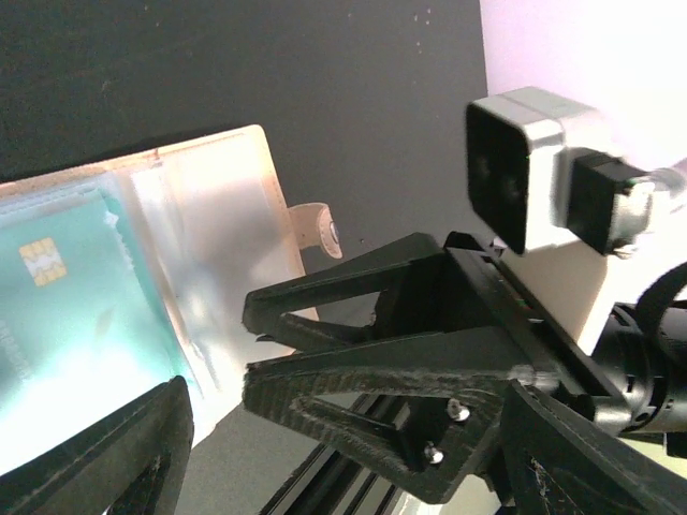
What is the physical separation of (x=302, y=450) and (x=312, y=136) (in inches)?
6.47

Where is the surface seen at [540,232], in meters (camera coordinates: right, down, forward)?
(0.056, -0.008, 0.119)

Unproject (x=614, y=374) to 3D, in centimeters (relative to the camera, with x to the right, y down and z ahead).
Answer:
(9.5, 4.0, 14.7)

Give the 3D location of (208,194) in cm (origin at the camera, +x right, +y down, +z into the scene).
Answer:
(-5.2, -2.6, 16.2)

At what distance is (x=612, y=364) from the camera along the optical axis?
0.487 ft

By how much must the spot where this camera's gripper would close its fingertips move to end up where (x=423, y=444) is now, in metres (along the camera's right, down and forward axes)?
(0.025, 0.027, 0.042)

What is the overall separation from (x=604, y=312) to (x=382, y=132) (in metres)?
0.21

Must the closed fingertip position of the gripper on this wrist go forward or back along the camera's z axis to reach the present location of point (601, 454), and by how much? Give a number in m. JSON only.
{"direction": "back", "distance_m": 0.034}

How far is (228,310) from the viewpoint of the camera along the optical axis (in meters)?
0.17

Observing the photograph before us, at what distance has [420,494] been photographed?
0.453 feet

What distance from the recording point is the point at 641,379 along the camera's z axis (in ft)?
0.49

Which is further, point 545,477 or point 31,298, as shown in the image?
point 31,298

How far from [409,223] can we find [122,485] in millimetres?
289

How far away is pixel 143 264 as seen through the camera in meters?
0.13

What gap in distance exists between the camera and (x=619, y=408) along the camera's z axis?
0.367ft

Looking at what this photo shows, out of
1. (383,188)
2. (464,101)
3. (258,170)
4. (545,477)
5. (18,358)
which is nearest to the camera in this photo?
(545,477)

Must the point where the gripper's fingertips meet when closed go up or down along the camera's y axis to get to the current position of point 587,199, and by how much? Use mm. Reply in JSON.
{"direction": "up", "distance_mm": 49}

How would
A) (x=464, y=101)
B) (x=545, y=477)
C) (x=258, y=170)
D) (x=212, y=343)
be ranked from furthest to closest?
(x=464, y=101)
(x=258, y=170)
(x=212, y=343)
(x=545, y=477)

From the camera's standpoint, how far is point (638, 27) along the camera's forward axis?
1.738 feet

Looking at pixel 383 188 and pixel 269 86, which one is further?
pixel 383 188

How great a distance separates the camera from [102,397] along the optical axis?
12.1cm

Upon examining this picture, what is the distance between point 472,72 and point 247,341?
1.534ft

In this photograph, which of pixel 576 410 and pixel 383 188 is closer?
pixel 576 410

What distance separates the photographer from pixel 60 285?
11.1cm

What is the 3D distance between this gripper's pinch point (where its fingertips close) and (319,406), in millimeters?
42

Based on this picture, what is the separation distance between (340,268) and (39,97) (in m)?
0.11

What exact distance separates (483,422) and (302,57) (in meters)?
0.19
